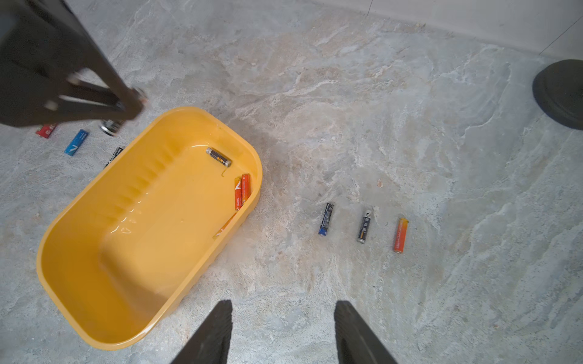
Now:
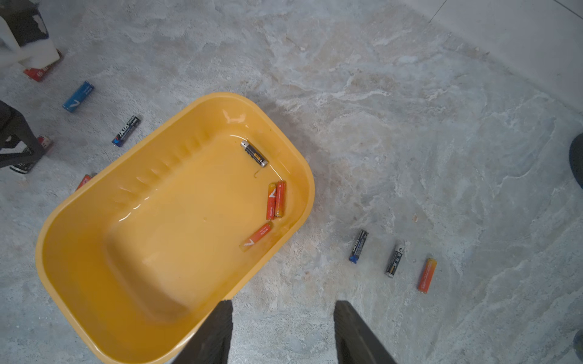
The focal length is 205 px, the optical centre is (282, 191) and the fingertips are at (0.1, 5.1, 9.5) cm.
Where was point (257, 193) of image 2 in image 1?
[226, 188]
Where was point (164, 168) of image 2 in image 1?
[143, 183]
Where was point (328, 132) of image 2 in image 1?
[284, 125]
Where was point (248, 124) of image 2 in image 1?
[208, 131]
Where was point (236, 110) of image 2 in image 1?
[194, 121]
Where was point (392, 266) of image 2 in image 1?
[361, 232]
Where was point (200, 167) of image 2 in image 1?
[174, 177]
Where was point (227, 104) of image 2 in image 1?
[185, 117]
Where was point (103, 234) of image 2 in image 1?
[98, 247]
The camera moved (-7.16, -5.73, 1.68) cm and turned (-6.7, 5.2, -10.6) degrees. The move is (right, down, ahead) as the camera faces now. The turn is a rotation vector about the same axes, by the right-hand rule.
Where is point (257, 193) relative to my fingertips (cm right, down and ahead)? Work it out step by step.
Same point in image 1: (226, 188)
Lens distortion: small
With the camera's turn undone = (226, 188) rotated by (6.7, -5.2, 10.6) degrees = (209, 151)
Disparity in x = 209 − 257 = -48 px
Pixels from centre = 209 − 282 = -73 px
Depth = (focal length × move right − pixels from centre × move ahead) / disparity = (205 × (-7.16) − (-73) × 1.68) / (-48) = (-1467.8 − (-122.64)) / (-48) = -1345.16 / (-48) = 28.0 cm
Right of the camera ≈ -3.4 cm
Down from the camera ≈ 0.1 cm
From the fingertips = (right, down, depth) − fingertips = (-3.4, 0.1, 28.0) − (0.1, 5.1, 9.5) = (-3.5, -5.0, 18.5) cm
Would closing now pinch that exact spot? no
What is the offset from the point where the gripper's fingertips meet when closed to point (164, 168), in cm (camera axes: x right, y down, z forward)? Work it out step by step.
Same point in image 1: (143, 183)
Lens distortion: small
With the camera's turn undone = (143, 183) rotated by (6.7, -5.2, 10.6) degrees = (118, 128)
Disparity in x = 118 − 164 = -46 px
Pixels from centre = 118 − 282 = -164 px
Depth = (focal length × move right − pixels from centre × move ahead) / disparity = (205 × (-7.16) − (-164) × 1.68) / (-46) = (-1467.8 − (-275.52)) / (-46) = -1192.28 / (-46) = 25.9 cm
Right of the camera = (x − centre x) × depth / focal length = (164 − 282) × 25.9 / 205 = -14.9 cm
Down from the camera = (y − centre y) × depth / focal length = (168 − 191) × 25.9 / 205 = -2.9 cm
From the fingertips = (right, down, depth) − fingertips = (-14.9, -2.9, 25.9) − (0.1, 5.1, 9.5) = (-15.0, -8.0, 16.4) cm
Would closing now pinch that exact spot? no
